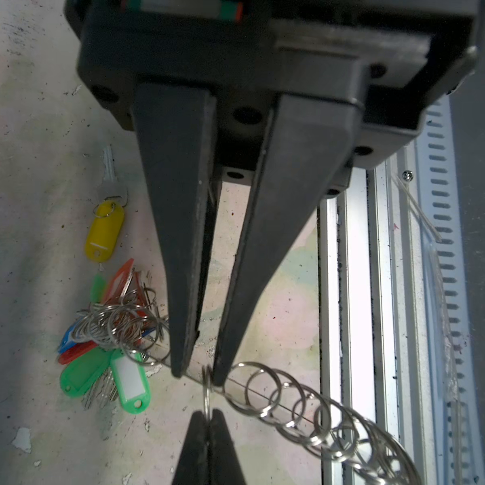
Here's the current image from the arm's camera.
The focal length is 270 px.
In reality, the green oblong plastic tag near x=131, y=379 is 0.9 inches wide.
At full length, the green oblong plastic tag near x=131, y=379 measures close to 1.7 inches.
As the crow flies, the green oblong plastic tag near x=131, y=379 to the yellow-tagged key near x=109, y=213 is 4.8 inches.
